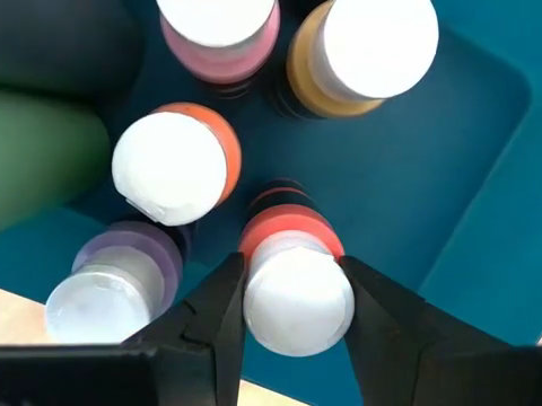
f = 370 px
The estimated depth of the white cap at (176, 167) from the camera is 84 millimetres.
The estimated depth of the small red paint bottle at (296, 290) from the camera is 88 millimetres.
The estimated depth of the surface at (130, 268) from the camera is 99 millimetres.
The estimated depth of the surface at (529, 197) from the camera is 177 millimetres.
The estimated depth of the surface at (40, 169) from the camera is 102 millimetres.
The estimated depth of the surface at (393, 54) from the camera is 84 millimetres.
